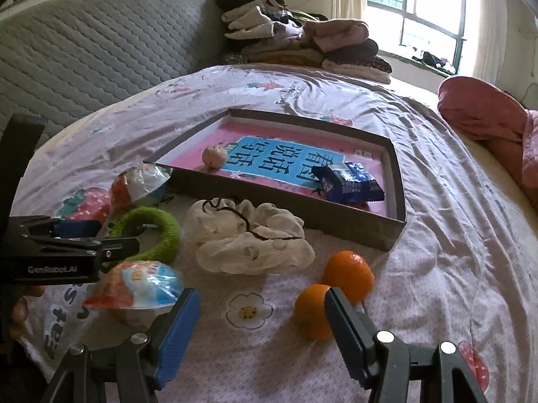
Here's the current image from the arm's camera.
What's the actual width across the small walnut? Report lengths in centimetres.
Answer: 3.2 centimeters
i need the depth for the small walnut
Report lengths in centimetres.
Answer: 26.8 centimeters
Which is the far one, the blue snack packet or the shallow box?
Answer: the blue snack packet
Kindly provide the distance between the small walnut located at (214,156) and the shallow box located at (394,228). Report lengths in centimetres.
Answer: 21.5 centimeters
